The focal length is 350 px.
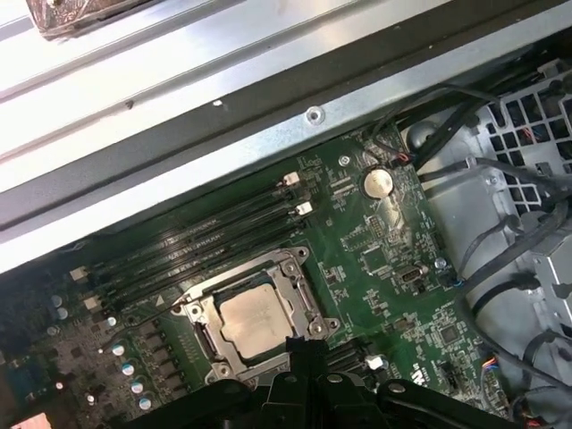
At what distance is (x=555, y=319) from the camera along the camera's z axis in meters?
0.273

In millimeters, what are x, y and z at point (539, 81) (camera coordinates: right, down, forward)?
(149, -81, 206)

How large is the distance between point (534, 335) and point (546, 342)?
0.046 ft

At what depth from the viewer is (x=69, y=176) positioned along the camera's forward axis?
0.090 meters

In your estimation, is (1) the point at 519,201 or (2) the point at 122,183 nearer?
(2) the point at 122,183

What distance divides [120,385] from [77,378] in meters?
0.030

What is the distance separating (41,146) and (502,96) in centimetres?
32.5

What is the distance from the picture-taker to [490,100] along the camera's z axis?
0.238 m

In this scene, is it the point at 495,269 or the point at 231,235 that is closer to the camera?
the point at 495,269

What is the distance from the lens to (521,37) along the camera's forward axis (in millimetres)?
98

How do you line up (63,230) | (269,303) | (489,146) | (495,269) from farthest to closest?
(489,146) > (269,303) > (495,269) > (63,230)

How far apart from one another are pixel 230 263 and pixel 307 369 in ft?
0.431

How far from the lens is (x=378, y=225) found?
0.824 feet

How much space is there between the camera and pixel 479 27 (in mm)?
97

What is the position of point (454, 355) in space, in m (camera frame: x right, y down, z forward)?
(0.125, 0.101, 0.260)

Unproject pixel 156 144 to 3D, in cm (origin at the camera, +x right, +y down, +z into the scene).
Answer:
(-3.3, -1.9, 9.1)

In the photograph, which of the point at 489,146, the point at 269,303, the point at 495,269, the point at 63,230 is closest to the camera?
the point at 63,230

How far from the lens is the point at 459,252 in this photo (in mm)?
269

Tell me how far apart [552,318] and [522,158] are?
0.445 ft

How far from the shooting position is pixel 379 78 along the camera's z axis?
96 millimetres

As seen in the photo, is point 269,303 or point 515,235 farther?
point 515,235

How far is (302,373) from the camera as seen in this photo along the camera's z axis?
12.0 cm

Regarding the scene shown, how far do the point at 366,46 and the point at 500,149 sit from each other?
0.679 feet
